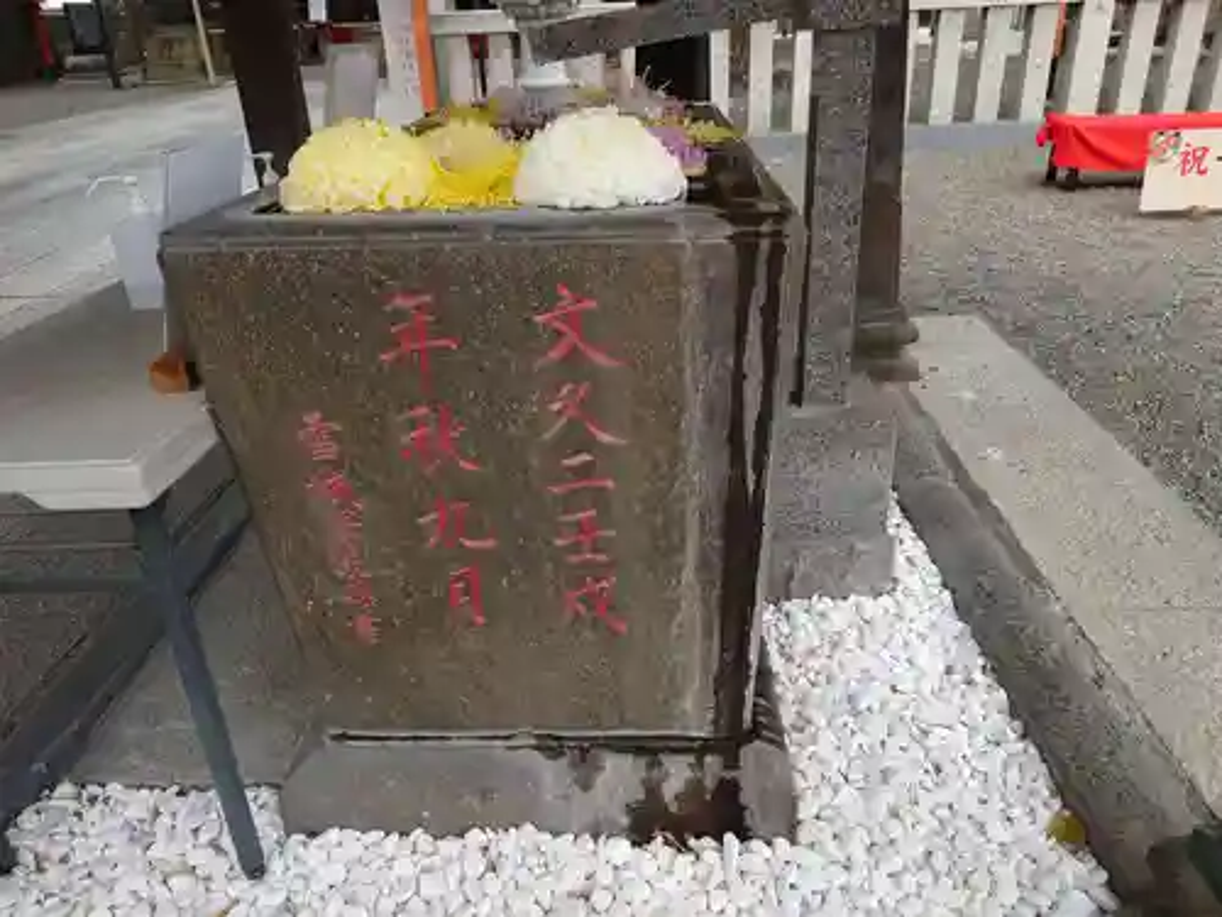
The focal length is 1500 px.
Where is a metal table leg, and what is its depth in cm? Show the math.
Location: (196, 678)
Endpoints: (147, 507), (255, 874)
Span in pixels = sqrt((255 - 147)^2 + (874 - 507)^2) = 383 px
Real span: about 53.0 cm
Distance = focal length * real span / span in pixels = 1500 * 53.0 / 383 = 207.6 cm
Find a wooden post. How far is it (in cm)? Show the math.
Location: (883, 221)
Endpoints: (878, 377), (888, 25)
Span in pixels = sqrt((888 - 878)^2 + (377 - 25)^2) = 352 px
Real span: about 65.2 cm
Distance = focal length * real span / span in pixels = 1500 * 65.2 / 352 = 277.8 cm
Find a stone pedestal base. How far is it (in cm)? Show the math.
Location: (551, 783)
Endpoints: (282, 793), (790, 778)
Span in pixels = sqrt((790 - 282)^2 + (793 - 778)^2) = 508 px
Real span: about 78.2 cm
Distance = focal length * real span / span in pixels = 1500 * 78.2 / 508 = 230.9 cm
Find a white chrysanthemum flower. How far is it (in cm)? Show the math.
Location: (597, 165)
Endpoints: (521, 162), (680, 167)
Span in pixels = sqrt((680 - 521)^2 + (167 - 162)^2) = 159 px
Real span: about 20.6 cm
Distance = focal length * real span / span in pixels = 1500 * 20.6 / 159 = 194.3 cm
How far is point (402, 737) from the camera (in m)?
2.313
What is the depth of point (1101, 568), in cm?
286.1
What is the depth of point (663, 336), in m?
1.919
